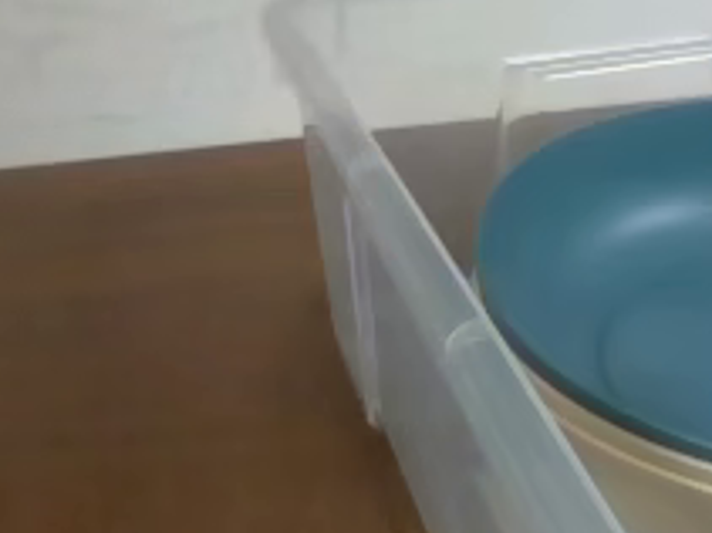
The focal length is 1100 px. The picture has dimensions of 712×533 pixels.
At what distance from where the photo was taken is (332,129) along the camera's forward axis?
300mm

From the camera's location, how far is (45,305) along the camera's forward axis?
48.4 cm

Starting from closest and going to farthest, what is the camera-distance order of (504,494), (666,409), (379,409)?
(504,494) → (666,409) → (379,409)

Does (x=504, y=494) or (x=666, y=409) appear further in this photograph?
(x=666, y=409)

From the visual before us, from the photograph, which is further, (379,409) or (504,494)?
(379,409)

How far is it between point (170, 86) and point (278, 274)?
167 mm

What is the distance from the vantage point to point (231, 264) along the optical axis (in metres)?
0.511

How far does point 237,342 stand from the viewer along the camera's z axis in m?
0.454

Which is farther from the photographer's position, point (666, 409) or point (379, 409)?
point (379, 409)

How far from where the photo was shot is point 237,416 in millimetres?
410

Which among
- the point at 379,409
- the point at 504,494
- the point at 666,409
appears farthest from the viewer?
the point at 379,409

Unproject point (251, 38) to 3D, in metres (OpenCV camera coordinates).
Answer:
(-0.059, -0.126, 0.605)

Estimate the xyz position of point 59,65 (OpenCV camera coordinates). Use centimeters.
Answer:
(-16.4, -11.1, 59.4)

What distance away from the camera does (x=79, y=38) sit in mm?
589

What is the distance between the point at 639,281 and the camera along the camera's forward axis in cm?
40.7

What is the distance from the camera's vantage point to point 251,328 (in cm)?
46.1

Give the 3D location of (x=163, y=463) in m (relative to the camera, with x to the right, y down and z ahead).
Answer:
(-0.069, 0.071, 0.387)

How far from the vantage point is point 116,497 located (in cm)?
37.2

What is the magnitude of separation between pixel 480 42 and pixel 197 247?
0.177 m

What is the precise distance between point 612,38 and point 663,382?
142 mm

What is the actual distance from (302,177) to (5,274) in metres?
0.167

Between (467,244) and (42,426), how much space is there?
0.187m

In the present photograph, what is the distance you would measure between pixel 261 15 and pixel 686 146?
26.7 centimetres
